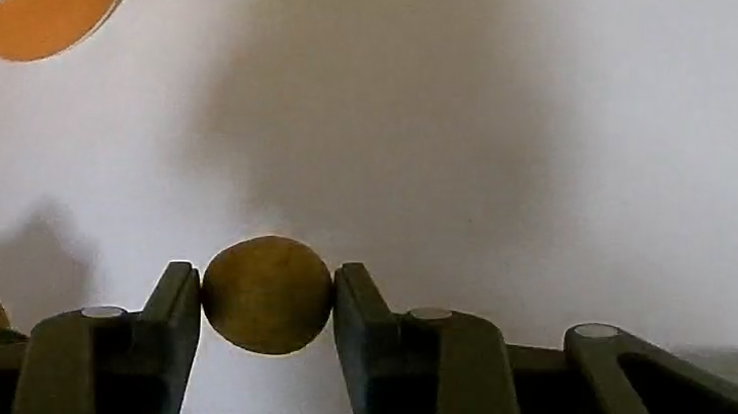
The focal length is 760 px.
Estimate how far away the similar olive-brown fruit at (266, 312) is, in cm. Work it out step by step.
True size ≈ 2.3 cm
Opposite edges: (266, 236), (266, 354)
Size in pixels = 354 - 236 = 118 px
Distance from the camera = focal length * true size / size in pixels = 760 * 2.3 / 118 = 14.8 cm
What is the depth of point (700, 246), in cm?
18.5
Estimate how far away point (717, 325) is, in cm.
17.1
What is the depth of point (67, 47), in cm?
31.0
